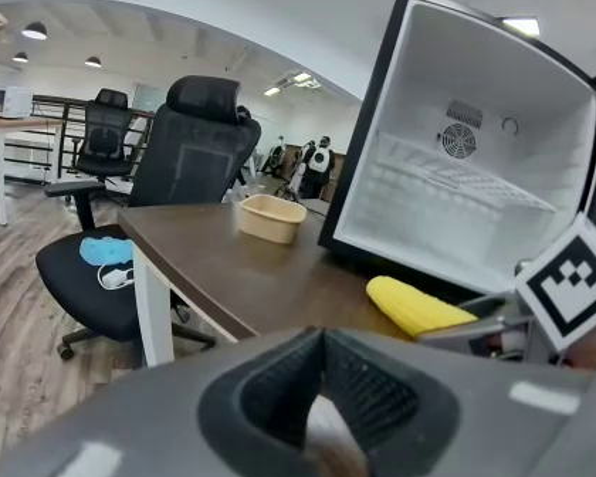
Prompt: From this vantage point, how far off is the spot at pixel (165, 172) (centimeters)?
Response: 78.9 cm

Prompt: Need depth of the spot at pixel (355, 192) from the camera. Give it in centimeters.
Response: 31.4 cm

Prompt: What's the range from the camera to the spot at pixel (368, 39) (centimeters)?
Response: 255.3 cm

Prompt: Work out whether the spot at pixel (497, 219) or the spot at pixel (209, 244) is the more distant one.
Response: The spot at pixel (497, 219)

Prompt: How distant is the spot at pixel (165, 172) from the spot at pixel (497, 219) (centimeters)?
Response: 113.0 cm

